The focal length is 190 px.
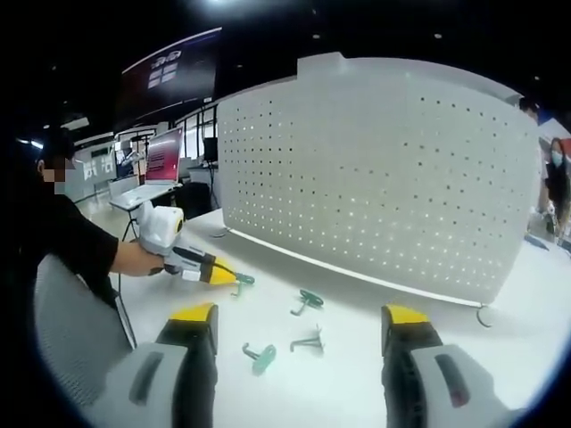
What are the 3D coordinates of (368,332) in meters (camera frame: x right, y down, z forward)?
(0.106, 0.167, 0.225)

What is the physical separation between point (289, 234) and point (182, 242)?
225 millimetres

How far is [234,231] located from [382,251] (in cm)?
40.8

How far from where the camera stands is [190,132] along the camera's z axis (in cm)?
461.9

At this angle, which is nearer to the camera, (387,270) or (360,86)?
(360,86)

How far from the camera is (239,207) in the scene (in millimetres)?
478

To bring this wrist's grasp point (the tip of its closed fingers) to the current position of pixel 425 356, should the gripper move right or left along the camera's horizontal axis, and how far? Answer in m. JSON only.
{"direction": "right", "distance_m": 0.042}

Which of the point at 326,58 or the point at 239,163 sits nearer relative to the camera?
the point at 239,163

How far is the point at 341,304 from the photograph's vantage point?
0.284 m

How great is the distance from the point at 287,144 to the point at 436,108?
27.6cm

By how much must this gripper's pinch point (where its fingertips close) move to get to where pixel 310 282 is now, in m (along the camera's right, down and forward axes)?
(0.016, 0.065, 0.214)

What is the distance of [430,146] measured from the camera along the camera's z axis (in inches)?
8.36

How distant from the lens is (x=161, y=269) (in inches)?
10.34

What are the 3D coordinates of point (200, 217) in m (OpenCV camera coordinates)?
(-0.356, -0.005, 0.638)

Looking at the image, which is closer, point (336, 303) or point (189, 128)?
point (336, 303)

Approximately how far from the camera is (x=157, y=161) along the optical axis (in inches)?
26.88

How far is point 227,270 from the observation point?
0.312 m

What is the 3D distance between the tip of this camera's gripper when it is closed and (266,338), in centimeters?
15.4

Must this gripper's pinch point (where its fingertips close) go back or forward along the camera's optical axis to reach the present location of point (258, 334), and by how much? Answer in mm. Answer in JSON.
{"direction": "forward", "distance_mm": 98}

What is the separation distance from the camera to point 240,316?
0.839 ft

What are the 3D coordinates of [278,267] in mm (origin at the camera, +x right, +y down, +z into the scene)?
(-36, 102, 384)

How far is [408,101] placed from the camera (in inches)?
8.11

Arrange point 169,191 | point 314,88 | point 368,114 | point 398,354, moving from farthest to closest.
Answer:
point 169,191, point 314,88, point 368,114, point 398,354

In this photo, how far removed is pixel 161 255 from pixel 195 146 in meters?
5.510

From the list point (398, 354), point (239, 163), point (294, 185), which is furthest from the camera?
point (239, 163)

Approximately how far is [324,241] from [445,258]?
236mm

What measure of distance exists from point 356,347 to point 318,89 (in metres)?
0.409
